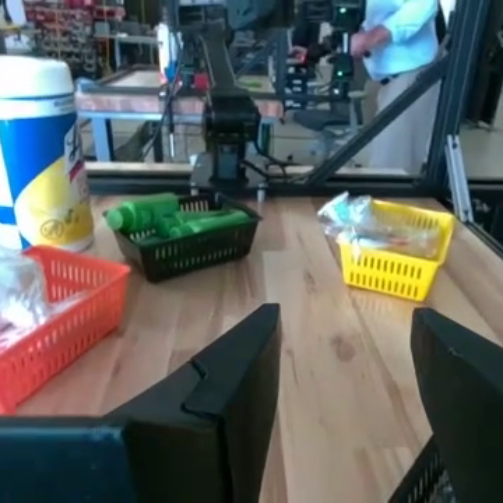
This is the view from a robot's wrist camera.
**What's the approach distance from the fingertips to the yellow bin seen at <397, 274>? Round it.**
Something like 34 cm.

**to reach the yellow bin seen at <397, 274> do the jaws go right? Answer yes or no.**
Yes

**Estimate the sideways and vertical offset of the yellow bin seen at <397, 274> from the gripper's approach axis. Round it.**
Go 8 cm right and 13 cm down.

